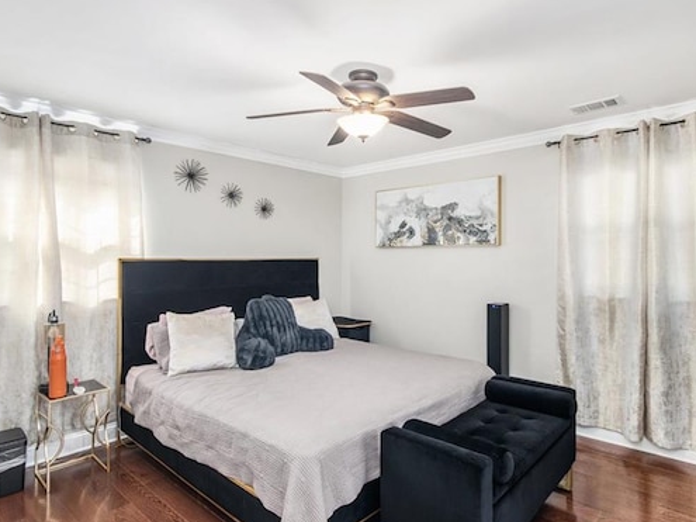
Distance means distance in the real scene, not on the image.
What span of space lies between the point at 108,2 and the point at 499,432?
2.88 metres

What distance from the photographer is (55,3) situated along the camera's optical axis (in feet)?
6.52

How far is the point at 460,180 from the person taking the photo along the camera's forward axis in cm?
437

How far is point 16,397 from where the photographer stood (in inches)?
122

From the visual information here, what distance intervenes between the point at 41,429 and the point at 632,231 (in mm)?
4652

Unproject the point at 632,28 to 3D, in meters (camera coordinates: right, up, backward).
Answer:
(1.37, 1.12, -2.05)

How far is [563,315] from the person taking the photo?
360cm

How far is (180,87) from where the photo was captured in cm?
289

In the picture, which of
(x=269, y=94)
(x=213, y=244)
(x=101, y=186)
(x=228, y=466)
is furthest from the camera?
(x=213, y=244)

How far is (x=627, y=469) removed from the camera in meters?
3.01

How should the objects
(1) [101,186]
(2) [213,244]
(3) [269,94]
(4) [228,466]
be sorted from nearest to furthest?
1. (4) [228,466]
2. (3) [269,94]
3. (1) [101,186]
4. (2) [213,244]

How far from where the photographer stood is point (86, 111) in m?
3.41

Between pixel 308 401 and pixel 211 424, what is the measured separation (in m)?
0.54

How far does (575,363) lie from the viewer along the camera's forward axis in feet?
11.6

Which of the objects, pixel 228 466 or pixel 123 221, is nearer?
pixel 228 466

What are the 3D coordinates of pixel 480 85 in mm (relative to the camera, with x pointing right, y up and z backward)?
(852, 1124, -2757)

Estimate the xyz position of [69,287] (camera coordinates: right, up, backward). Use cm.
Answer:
(-208, -20, -335)

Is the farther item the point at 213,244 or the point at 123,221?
the point at 213,244

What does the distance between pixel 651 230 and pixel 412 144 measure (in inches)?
84.6

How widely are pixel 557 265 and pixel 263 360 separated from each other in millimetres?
2588

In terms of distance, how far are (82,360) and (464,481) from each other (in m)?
2.99

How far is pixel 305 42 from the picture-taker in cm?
223
